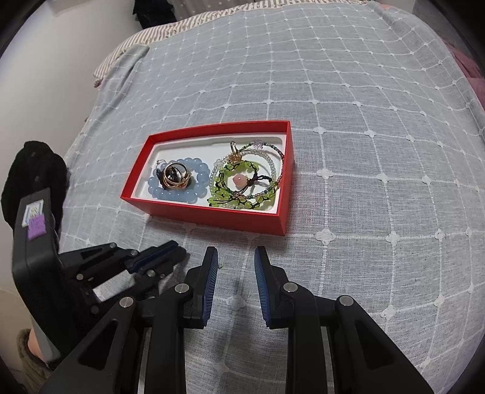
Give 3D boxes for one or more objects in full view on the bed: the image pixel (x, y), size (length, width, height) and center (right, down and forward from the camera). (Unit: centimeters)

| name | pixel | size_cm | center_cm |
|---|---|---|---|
| red box | [254, 221] | [19.0, 10.1, 5.4] | [-4.4, -2.1, 19.5] |

